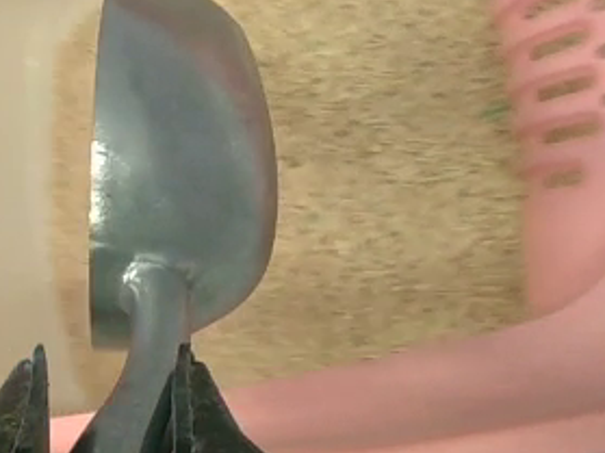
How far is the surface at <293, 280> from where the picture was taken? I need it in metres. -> 0.385 metres
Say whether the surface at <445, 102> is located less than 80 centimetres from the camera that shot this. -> Yes
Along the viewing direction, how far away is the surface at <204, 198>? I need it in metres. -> 0.174 metres
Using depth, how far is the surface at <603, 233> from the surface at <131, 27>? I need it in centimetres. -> 12.8 centimetres
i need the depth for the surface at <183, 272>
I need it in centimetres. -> 17.1 centimetres
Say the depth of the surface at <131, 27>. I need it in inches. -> 7.0 inches
